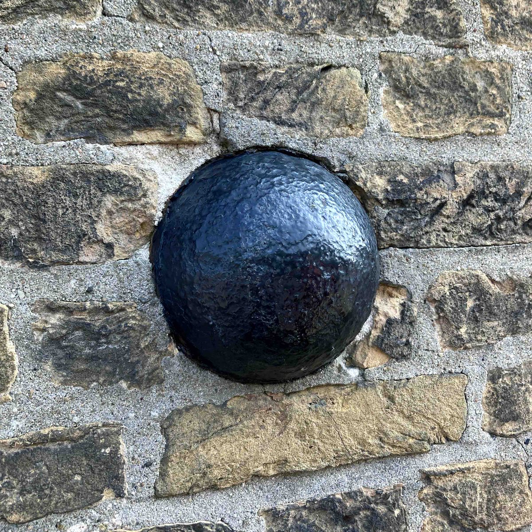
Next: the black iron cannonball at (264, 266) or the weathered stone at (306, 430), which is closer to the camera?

The black iron cannonball is closest.

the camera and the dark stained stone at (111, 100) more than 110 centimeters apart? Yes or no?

no

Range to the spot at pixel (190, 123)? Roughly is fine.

65 centimeters, roughly.

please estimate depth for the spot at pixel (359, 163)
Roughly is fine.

About 70 centimeters.

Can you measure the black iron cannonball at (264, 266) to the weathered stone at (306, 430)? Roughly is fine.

Best guess: 19 centimeters.

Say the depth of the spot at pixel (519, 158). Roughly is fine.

Around 75 centimeters.

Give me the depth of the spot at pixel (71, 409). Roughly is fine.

It's 62 centimeters away.

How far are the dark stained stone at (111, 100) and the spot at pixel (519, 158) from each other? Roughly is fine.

About 42 centimeters, straight-line.

